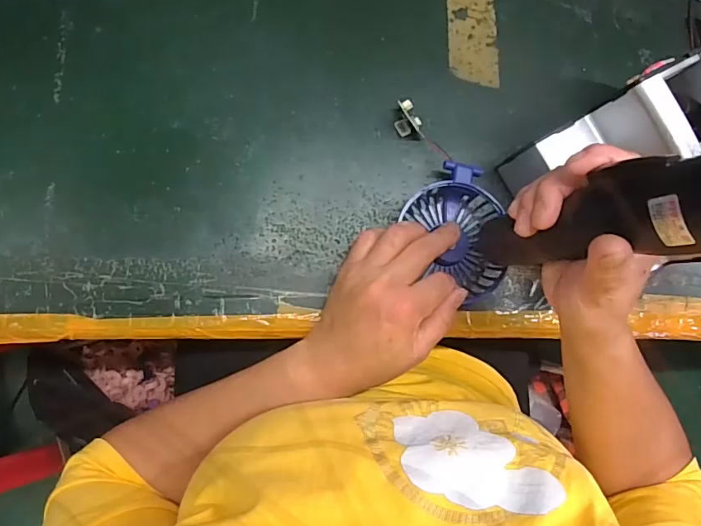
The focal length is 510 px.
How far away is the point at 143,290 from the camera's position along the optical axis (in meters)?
0.370

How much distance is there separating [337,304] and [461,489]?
15.2cm

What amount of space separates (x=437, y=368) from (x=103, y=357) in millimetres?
646

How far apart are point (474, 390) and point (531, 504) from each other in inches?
7.77

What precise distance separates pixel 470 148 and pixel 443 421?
223mm

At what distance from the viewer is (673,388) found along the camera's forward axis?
1.160 metres

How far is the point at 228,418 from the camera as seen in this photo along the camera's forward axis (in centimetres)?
33.6

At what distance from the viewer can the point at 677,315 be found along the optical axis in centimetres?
40.8

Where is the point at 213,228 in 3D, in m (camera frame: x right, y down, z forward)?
(-0.104, -0.028, 0.382)

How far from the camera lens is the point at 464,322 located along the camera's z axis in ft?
1.286

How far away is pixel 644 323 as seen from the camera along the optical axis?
406 millimetres

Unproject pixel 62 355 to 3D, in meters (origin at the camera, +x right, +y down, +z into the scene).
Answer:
(-0.513, 0.149, 0.792)

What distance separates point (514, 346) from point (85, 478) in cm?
49.0

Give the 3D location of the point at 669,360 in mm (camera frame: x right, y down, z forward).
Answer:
(856, 222, 1144)

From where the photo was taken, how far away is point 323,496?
243mm

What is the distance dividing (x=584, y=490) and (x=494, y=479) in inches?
2.14

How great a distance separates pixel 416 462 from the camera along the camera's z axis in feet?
0.864

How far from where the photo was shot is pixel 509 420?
1.000 feet
